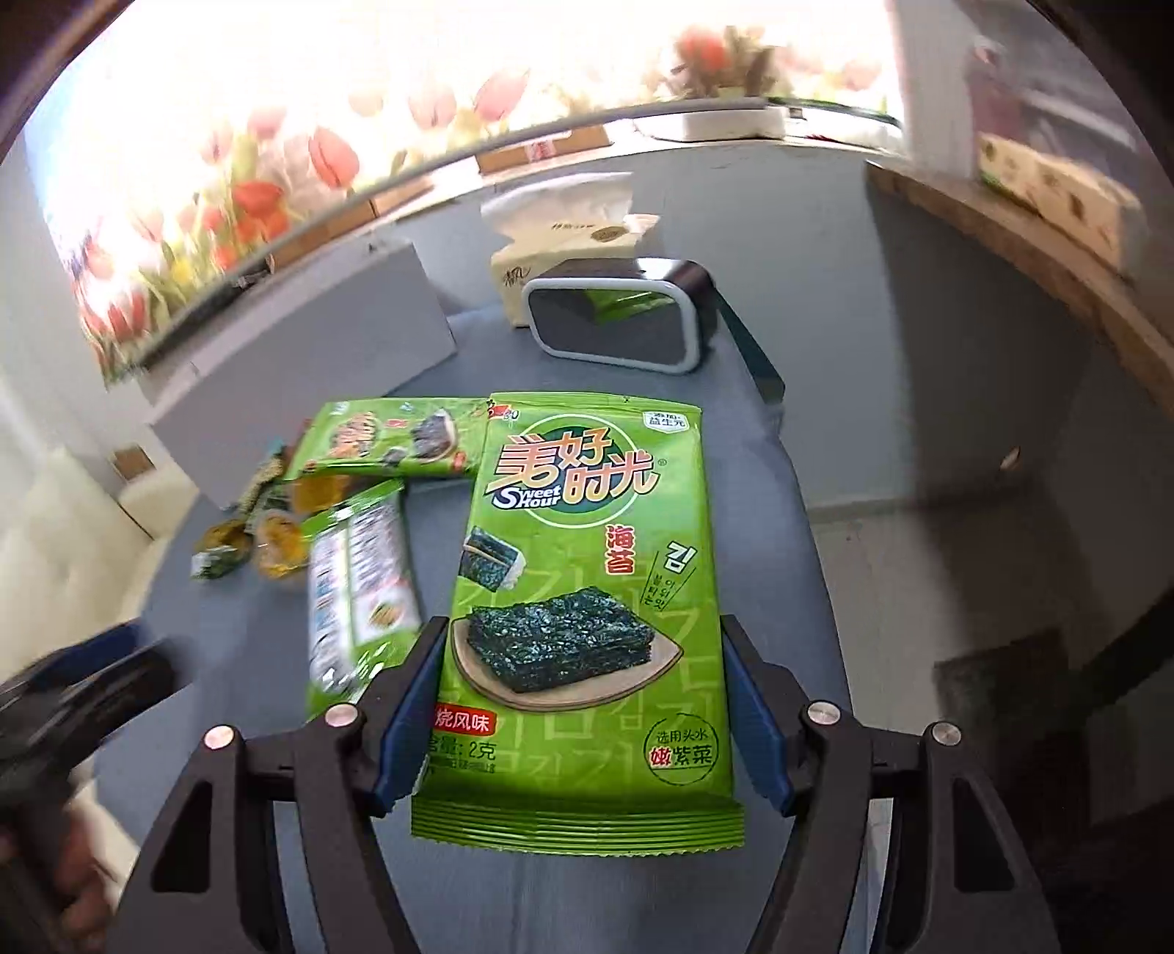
How much jaw opening does the green seaweed snack packet at (580, 733) require in mm? A rough figure will do. Write numbers in words.
Sixty-eight millimetres
Need the closer of the tissue box at (536, 253) and the green seaweed snack packet at (580, 733) to the camera.
The green seaweed snack packet
How far is the green seaweed snack packet at (580, 733) located from the tissue box at (536, 253) in mm? A rough figure will do. Write numbers in words.
Three hundred sixty-two millimetres
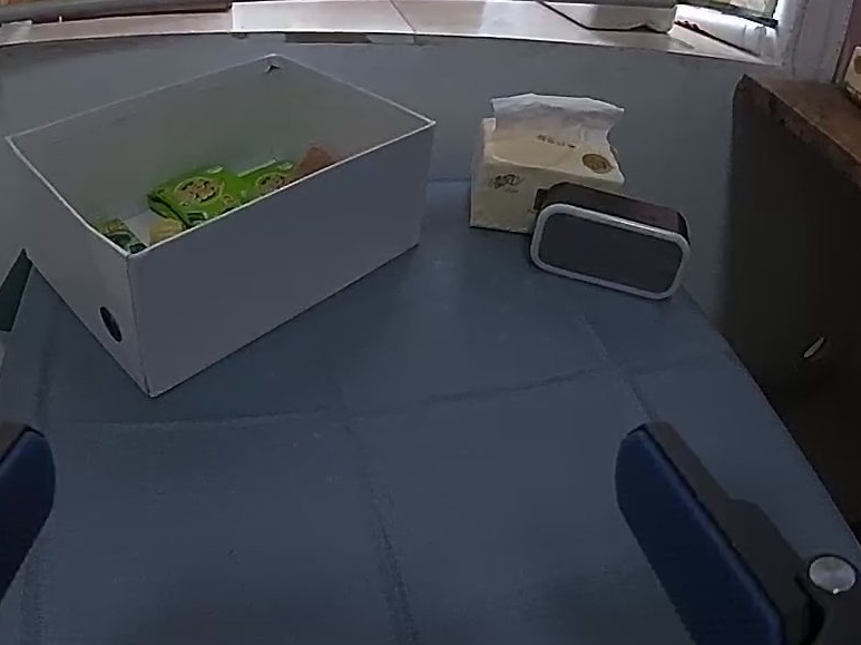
How much jaw opening does the small black speaker require in mm? A rough figure will do. Write numbers in words.
Eighty millimetres
Need the closer of the white box at (169, 311) and the small black speaker to the camera.
The white box
How far is the blue cloth at (336, 622) located from the white box at (169, 311) in mm? A rough figure will do. Write numbers in words.
Two hundred eleven millimetres
